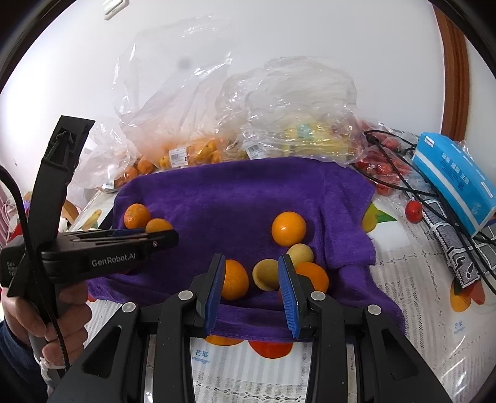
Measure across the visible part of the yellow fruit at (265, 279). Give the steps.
Actual span ≈ 2.7 cm
Edge pixels: (264, 259), (266, 291)
Apparent span = √((266 - 264)² + (291 - 259)²) = 32 px
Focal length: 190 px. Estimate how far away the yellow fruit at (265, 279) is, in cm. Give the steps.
Distance = focal length · actual span / apparent span = 190 · 2.7 / 32 = 16.0 cm
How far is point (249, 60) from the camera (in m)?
0.302
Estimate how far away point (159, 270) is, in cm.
19.1
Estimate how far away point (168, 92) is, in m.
0.174
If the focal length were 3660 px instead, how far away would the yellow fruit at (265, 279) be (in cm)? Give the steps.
Distance = focal length · actual span / apparent span = 3660 · 2.7 / 32 = 308.8 cm
